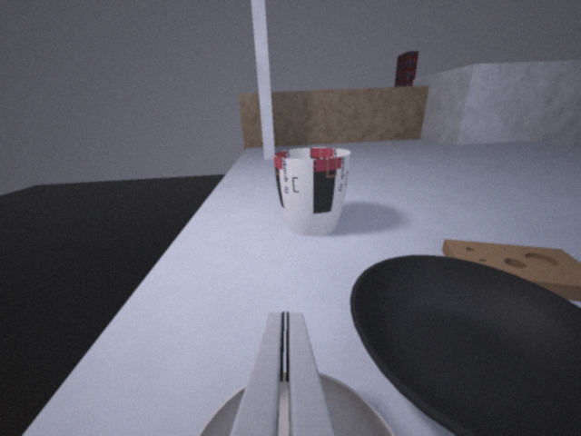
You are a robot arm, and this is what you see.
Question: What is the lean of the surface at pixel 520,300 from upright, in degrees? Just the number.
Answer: 35

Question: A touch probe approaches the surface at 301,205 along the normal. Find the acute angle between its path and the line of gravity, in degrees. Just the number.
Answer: 82

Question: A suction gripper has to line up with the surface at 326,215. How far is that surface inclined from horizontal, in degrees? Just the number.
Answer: 78

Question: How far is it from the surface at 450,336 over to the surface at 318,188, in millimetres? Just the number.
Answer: 176

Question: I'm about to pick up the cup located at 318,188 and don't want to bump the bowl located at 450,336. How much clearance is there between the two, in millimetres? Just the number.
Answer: 108

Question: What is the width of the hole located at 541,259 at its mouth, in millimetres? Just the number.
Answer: 22

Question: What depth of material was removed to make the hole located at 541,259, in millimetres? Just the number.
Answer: 5

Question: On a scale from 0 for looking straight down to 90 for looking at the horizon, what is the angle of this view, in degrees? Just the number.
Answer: 67

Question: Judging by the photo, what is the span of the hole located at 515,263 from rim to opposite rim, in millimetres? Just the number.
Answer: 15

